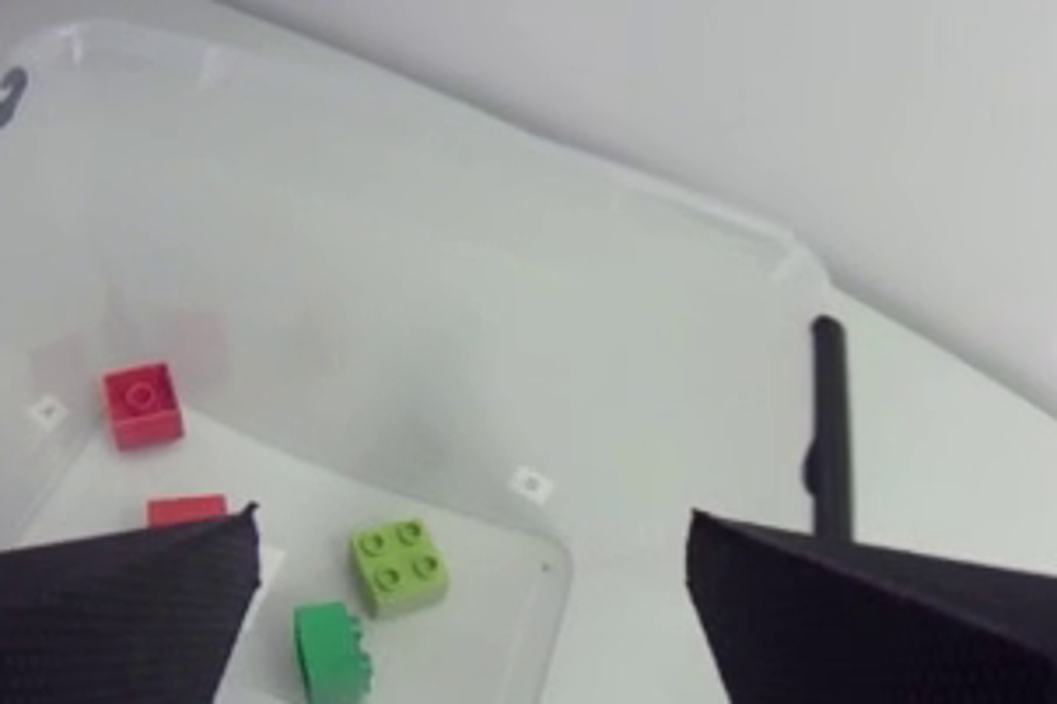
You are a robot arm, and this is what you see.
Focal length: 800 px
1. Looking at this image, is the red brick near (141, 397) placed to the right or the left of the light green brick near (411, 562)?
left
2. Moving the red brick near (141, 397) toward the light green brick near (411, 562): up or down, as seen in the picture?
down
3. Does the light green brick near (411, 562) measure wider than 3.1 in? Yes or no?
no
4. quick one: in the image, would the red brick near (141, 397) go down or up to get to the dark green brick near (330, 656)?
down
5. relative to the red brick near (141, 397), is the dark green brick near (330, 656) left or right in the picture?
right
